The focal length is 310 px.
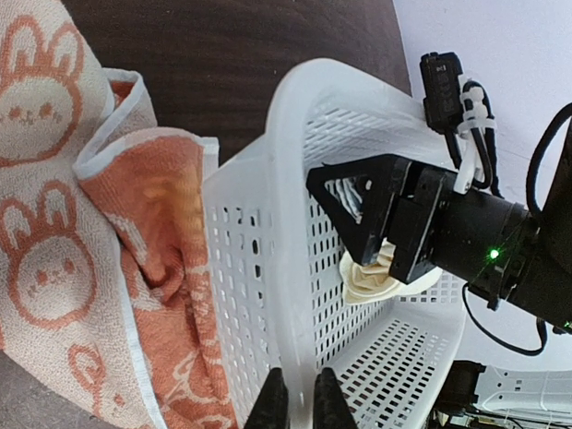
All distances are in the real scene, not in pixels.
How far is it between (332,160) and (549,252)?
0.524 feet

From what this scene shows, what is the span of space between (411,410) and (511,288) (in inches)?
6.54

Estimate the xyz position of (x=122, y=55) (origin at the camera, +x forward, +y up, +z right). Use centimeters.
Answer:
(14.0, 8.7, -9.1)

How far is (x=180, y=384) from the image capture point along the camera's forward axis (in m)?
0.158

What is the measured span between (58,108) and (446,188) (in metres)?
0.191

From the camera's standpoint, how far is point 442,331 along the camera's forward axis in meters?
0.342

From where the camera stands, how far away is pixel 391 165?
15.5cm

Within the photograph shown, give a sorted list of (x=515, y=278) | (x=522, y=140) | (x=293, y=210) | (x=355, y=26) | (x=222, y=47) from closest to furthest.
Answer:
1. (x=293, y=210)
2. (x=515, y=278)
3. (x=222, y=47)
4. (x=355, y=26)
5. (x=522, y=140)

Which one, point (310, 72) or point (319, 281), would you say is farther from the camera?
point (319, 281)

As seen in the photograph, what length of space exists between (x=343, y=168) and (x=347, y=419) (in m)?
0.152

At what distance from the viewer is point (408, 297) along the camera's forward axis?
381mm

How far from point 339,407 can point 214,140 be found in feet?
0.521

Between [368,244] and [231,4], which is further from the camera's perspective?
[231,4]

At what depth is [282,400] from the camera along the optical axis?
0.073 m

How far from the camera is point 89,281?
11.7cm

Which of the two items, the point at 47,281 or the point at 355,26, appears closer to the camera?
the point at 47,281

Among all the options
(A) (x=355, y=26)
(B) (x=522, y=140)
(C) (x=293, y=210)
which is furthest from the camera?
(B) (x=522, y=140)

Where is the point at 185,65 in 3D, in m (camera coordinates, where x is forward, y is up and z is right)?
(0.172, 0.093, -0.063)

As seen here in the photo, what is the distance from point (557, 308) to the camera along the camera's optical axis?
11.2 cm

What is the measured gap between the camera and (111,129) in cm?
12.7

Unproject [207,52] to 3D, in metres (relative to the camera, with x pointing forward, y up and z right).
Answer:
(0.182, 0.107, -0.053)

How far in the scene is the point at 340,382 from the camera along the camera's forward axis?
263 mm

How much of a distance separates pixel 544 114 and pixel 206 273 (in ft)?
1.902
